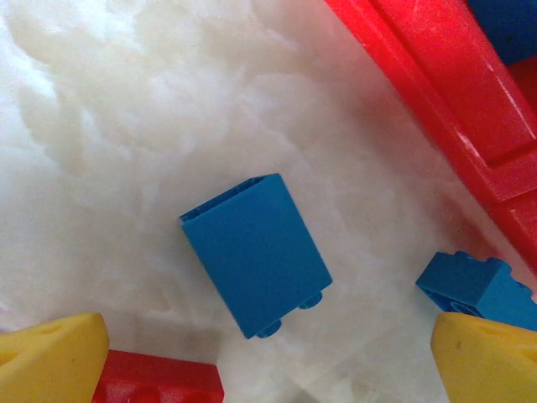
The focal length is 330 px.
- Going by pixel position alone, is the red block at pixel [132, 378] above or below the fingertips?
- In the picture, the red block at pixel [132, 378] is below the fingertips.
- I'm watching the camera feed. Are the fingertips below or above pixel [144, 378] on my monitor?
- In the frame, the fingertips are above pixel [144, 378].
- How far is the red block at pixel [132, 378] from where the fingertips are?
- Distance is 0.048 m.
